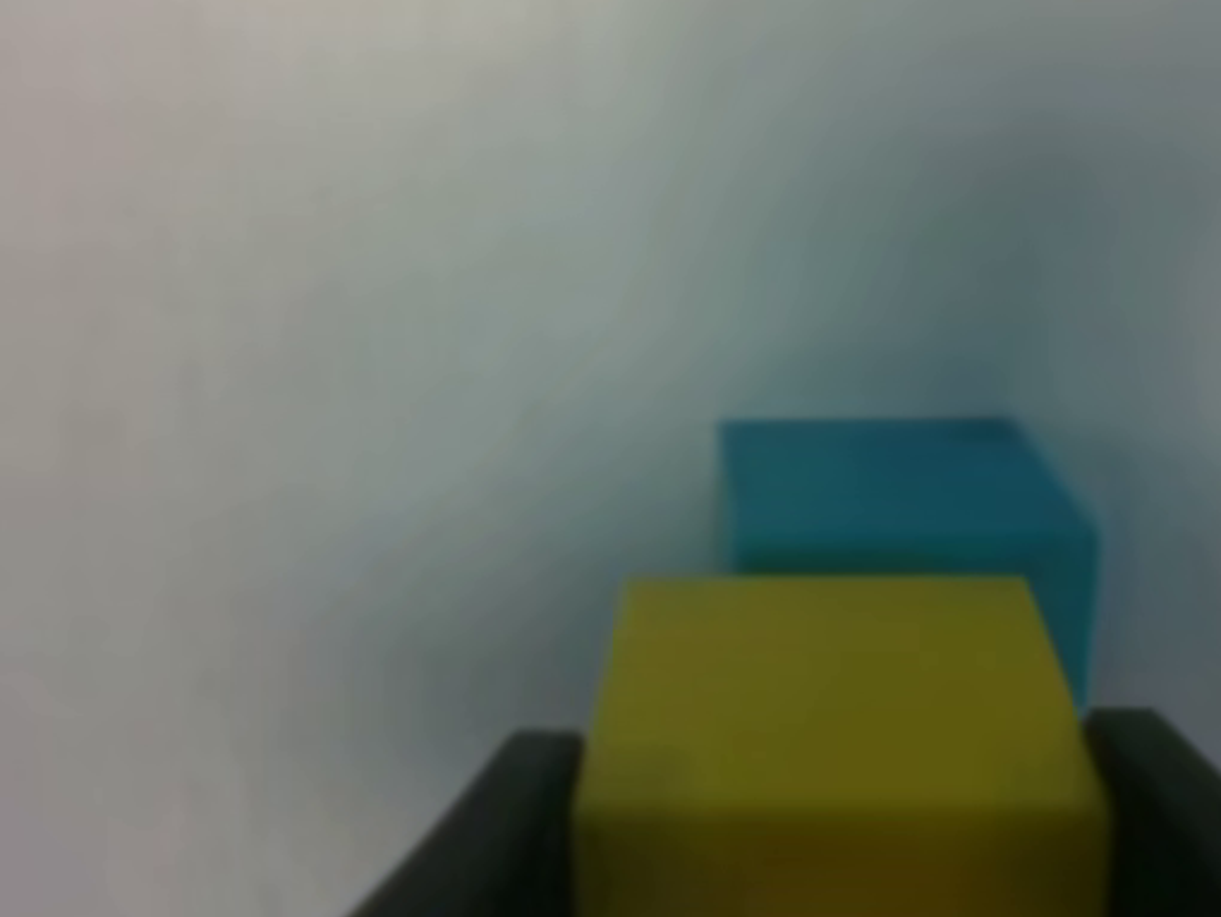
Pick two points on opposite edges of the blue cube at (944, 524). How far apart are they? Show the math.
Physical span ~ 5.0 cm
Edges: (721, 437), (1094, 583)
Span in pixels = sqrt((1094 - 721)**2 + (583 - 437)**2) = 401 px
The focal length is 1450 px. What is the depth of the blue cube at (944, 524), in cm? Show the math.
Depth = focal length * physical span / span in pixels = 1450 * 5.0 / 401 = 18.1 cm
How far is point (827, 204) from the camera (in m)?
0.182
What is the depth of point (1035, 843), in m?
0.112
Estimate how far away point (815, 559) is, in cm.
15.8
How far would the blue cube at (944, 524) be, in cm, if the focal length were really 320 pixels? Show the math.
Depth = focal length * physical span / span in pixels = 320 * 5.0 / 401 = 4.0 cm
